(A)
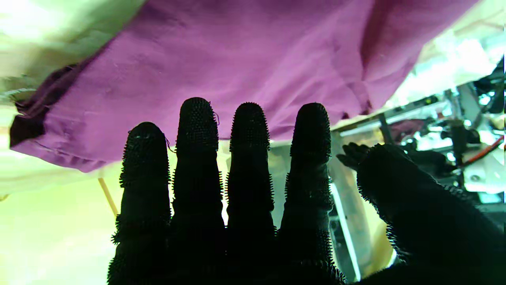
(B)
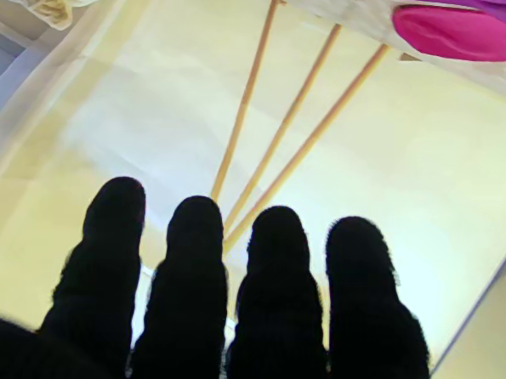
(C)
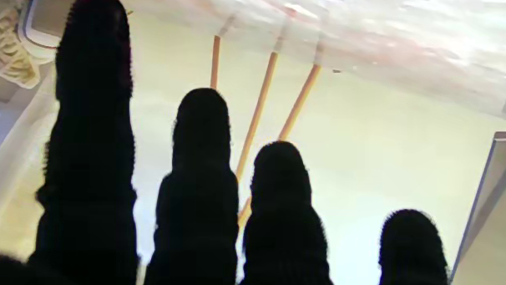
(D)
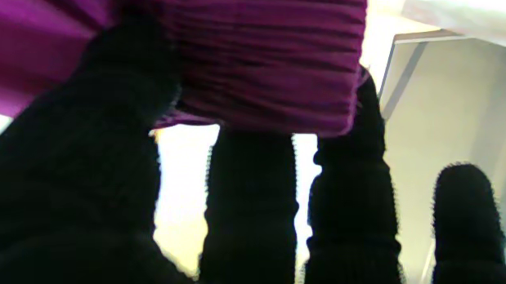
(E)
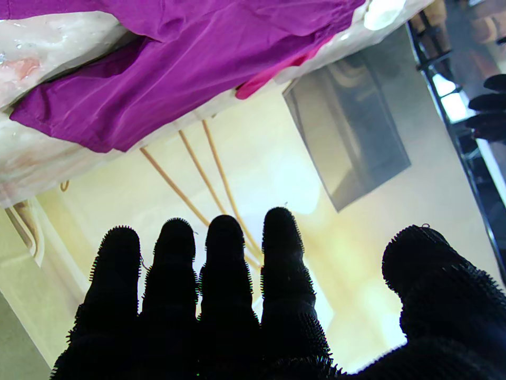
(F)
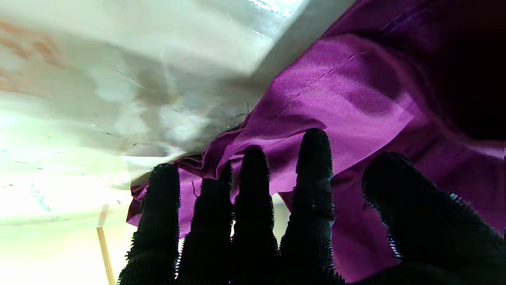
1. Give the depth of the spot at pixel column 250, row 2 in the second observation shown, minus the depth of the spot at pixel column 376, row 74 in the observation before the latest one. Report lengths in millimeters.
-275mm
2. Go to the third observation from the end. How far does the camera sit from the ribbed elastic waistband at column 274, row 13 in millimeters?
103mm
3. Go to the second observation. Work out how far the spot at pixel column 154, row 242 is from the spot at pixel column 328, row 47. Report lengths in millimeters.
359mm
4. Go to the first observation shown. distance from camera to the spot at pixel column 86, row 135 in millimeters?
152mm
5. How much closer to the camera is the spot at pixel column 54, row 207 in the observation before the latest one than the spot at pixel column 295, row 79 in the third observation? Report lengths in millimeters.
152mm
